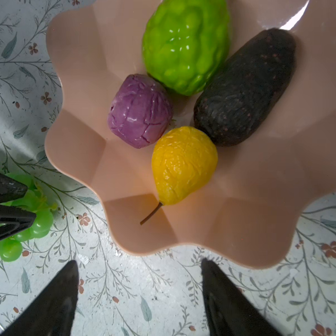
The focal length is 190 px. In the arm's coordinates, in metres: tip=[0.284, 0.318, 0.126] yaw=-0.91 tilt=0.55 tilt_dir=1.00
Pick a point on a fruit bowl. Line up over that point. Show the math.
Fruit bowl: at (261, 203)
Going straight down, the gripper lands at: (154, 235)
Error right in the picture: about 0.085 m
Error up in the picture: about 0.023 m
Picture right, in the arm's axes = (cos(yaw), sin(yaw)) = (cos(-0.91), sin(-0.91)) = (0.614, -0.790)
Picture up, in the arm's axes = (-sin(yaw), cos(yaw)) = (0.790, 0.614)
Move = error right * picture right + error up * picture up = 0.085 * (0.614, -0.790) + 0.023 * (0.790, 0.614) = (0.070, -0.053) m
Target = tip + move = (0.284, 0.318) + (0.070, -0.053) = (0.354, 0.265) m
Distance to move = sqrt(0.070^2 + (-0.053)^2) = 0.088 m
Lined up before the move (within 0.02 m)? 0.088 >= 0.02, so no
